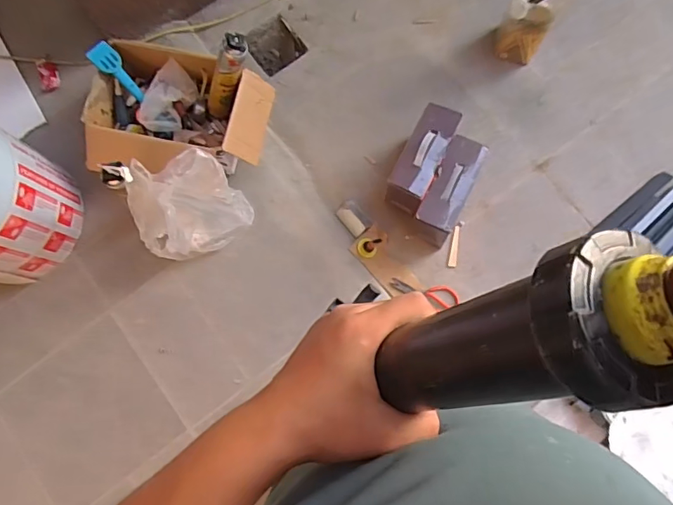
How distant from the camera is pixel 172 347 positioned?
4.658 feet

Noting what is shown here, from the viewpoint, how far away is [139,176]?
111.6 cm

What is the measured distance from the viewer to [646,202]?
145.1 centimetres

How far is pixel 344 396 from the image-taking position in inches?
11.83

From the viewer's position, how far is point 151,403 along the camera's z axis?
1.434m

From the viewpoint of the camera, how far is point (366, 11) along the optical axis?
1.615m

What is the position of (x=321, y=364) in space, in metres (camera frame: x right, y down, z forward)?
(-0.009, 0.068, 0.307)

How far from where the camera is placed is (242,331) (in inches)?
54.72

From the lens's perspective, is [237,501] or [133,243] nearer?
[237,501]

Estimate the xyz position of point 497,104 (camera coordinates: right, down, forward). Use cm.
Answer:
(47.9, -43.9, 150.7)

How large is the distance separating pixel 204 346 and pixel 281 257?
12.97 inches

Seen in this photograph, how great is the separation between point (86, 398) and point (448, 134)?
1228 millimetres

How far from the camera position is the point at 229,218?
136.8cm

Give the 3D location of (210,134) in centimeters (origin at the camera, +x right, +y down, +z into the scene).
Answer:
(-35.1, -32.8, 141.2)

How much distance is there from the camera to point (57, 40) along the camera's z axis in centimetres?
156.8

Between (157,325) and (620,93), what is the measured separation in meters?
1.521

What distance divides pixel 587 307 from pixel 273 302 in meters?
1.242

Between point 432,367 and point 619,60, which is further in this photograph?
point 619,60

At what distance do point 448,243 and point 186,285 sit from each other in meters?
0.750

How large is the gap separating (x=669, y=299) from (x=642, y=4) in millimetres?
1777
